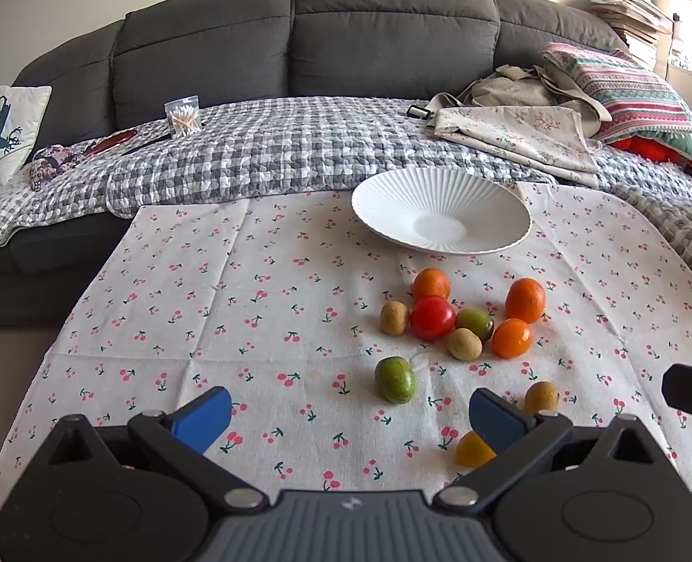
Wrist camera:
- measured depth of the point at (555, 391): 230mm
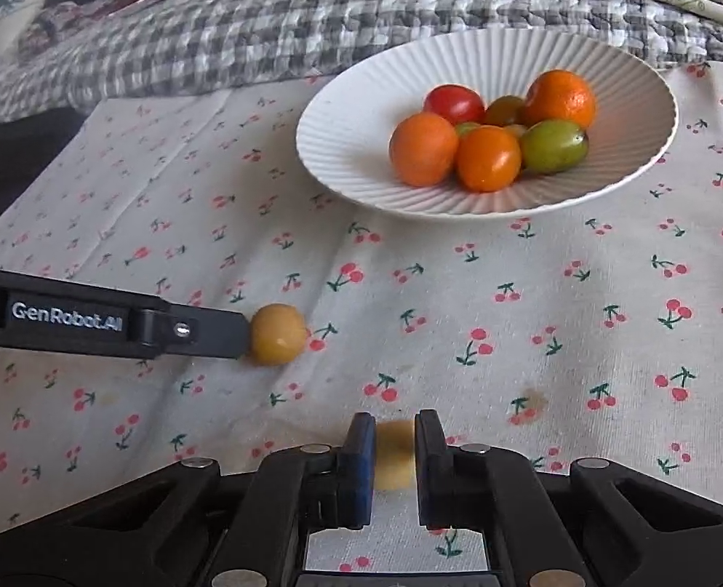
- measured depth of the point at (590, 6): 353mm
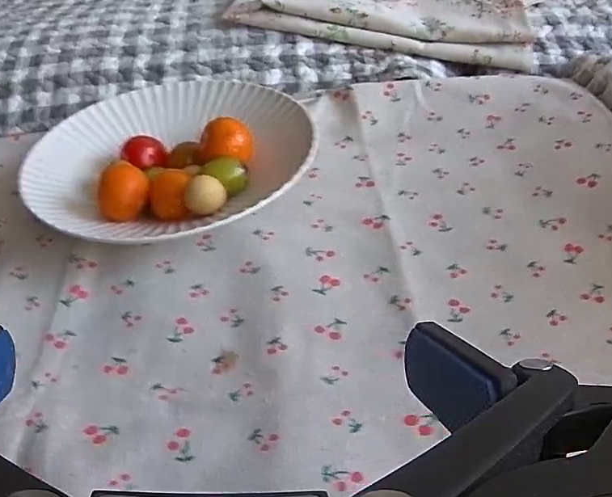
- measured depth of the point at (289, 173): 389mm
